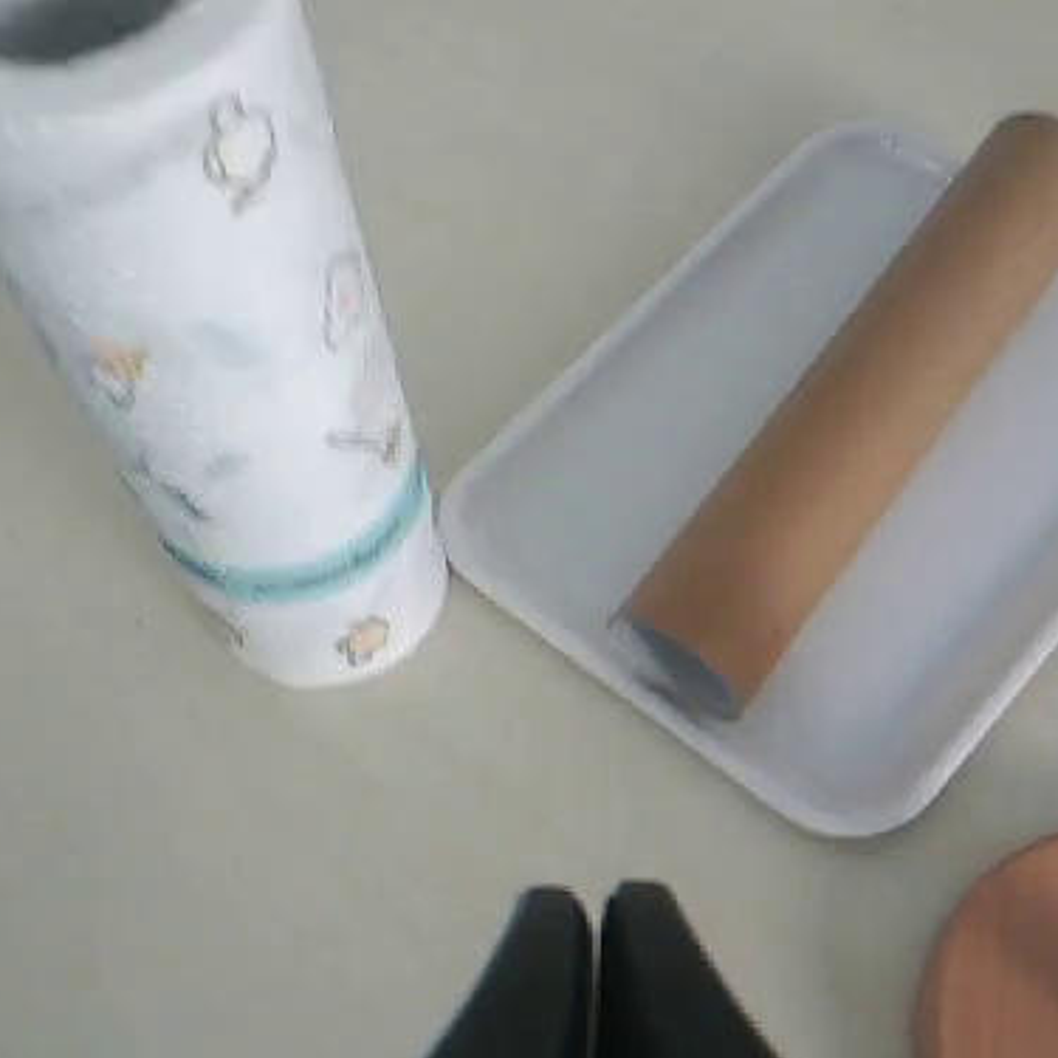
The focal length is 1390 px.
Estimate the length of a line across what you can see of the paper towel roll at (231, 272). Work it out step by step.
Real span ~ 7.9 cm
Edge pixels: (63, 371), (350, 203)
Span in pixels = sqrt((350 - 63)**2 + (371 - 203)**2) = 333 px
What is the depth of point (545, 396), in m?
0.509
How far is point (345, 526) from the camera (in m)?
0.395
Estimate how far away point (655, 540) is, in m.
0.484
